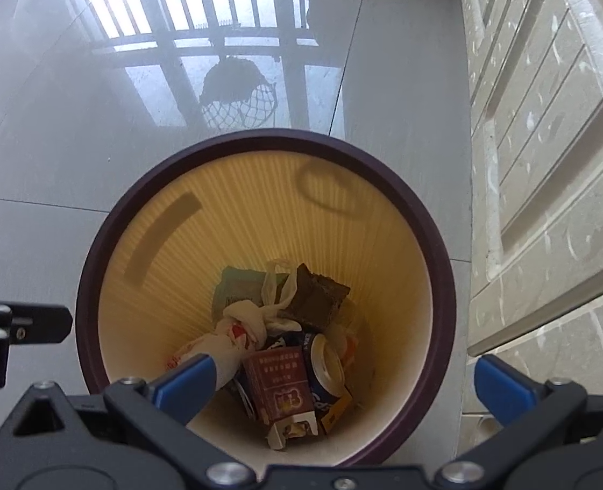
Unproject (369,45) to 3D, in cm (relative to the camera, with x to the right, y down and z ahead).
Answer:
(11.9, -37.7, 68.3)

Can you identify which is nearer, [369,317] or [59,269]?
[369,317]

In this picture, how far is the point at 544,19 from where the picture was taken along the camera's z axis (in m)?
0.249

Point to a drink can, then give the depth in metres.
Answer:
(326,364), 0.367 metres

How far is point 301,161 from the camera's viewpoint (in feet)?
0.955

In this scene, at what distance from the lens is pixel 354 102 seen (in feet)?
2.048

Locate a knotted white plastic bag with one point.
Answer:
[238,322]

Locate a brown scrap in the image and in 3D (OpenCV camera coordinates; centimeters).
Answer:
(316, 297), at (1.6, 5.5, 42.0)

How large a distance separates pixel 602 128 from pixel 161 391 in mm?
239

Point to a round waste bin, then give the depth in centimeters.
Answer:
[254, 150], 28.7 centimeters

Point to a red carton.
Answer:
(281, 386)

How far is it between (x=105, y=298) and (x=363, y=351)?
26.4cm

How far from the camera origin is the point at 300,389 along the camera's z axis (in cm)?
35.3

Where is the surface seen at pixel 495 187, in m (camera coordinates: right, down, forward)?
(0.194, -0.059, 0.368)

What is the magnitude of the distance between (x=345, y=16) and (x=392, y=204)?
2.126 feet

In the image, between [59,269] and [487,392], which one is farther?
[59,269]

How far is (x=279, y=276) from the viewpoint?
0.448m

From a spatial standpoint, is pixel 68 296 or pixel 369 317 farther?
pixel 68 296

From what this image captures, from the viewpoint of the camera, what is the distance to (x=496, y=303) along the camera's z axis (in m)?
0.317

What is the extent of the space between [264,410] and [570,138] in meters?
0.319

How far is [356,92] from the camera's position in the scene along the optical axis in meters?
0.635

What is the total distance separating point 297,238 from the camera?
40.3cm
